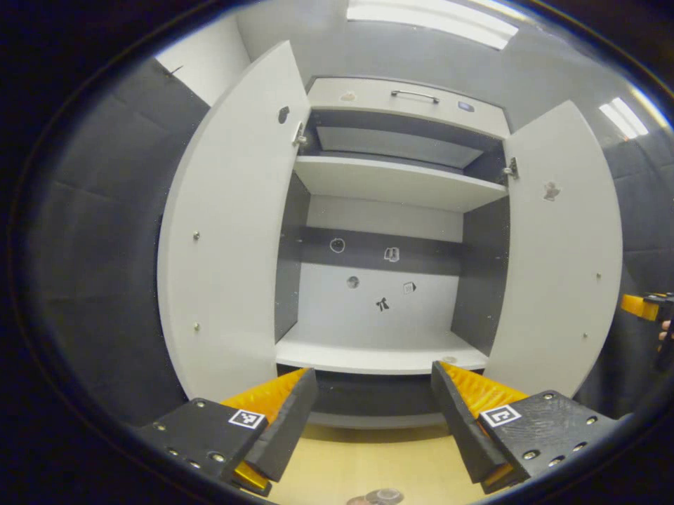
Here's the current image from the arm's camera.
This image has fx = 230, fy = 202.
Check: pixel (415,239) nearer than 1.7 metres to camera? yes
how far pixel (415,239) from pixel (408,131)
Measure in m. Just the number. 0.375
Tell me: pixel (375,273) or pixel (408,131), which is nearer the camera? pixel (408,131)
